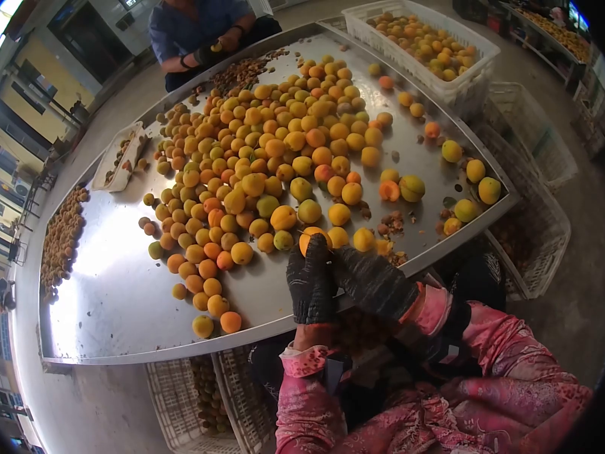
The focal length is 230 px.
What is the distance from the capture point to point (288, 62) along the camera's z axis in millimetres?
698

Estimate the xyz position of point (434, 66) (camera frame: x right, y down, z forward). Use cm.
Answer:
(37.3, -42.9, 44.6)

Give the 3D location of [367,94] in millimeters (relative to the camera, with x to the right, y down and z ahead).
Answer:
(187, -366, 555)

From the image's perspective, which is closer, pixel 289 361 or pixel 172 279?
pixel 289 361

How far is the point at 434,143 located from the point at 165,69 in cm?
106.5

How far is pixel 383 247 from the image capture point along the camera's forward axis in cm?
40.7

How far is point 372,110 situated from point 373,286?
0.47 m

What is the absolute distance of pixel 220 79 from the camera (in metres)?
0.75

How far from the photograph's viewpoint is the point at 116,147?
29.79 inches

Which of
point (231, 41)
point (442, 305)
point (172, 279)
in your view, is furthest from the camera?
point (231, 41)

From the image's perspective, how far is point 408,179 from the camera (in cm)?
40.4

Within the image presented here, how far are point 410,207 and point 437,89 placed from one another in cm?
31.6

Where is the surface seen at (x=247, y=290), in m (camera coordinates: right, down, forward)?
(-0.115, 0.135, 0.473)

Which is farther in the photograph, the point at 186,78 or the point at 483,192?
the point at 186,78

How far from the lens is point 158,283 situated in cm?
51.7

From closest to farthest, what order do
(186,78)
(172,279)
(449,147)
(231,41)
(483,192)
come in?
(483,192)
(449,147)
(172,279)
(231,41)
(186,78)

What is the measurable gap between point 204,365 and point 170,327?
1.409 feet

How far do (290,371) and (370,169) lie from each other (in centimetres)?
43.5

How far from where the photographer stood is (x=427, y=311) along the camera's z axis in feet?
0.82

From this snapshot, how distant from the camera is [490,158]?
0.36 m

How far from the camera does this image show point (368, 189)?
0.52 metres

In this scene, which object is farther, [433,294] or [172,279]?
[172,279]

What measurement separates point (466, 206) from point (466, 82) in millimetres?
349
